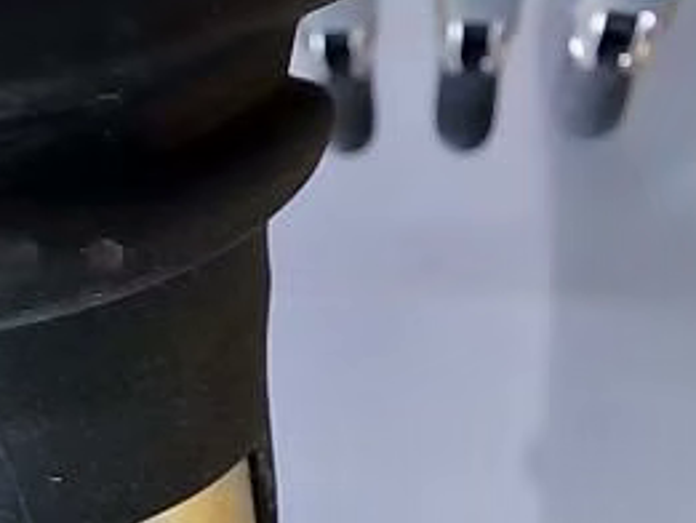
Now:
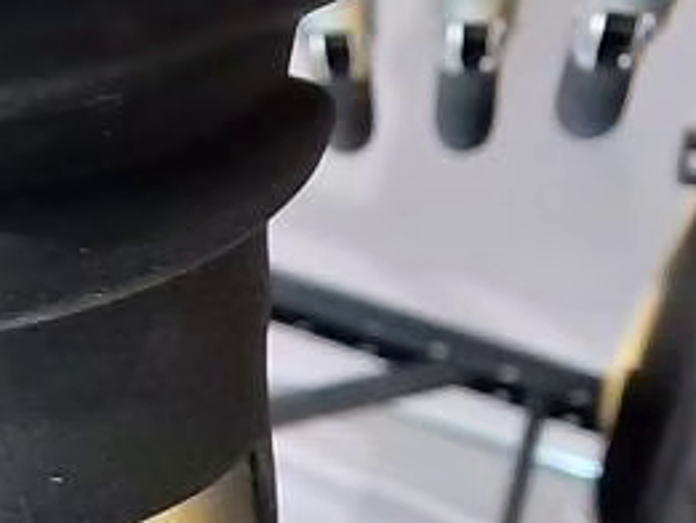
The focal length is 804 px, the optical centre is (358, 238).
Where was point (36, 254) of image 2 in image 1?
on the gripper
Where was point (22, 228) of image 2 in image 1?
on the gripper
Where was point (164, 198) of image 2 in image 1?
on the gripper
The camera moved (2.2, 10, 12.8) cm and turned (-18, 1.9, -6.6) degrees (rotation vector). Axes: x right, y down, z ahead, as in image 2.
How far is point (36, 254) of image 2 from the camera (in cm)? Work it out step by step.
Same point in image 1: it moves with the camera, so can't triangulate
Estimated depth ≈ 6.2 cm
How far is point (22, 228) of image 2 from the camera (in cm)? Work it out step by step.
Same point in image 1: it moves with the camera, so can't triangulate
Estimated depth ≈ 6.1 cm
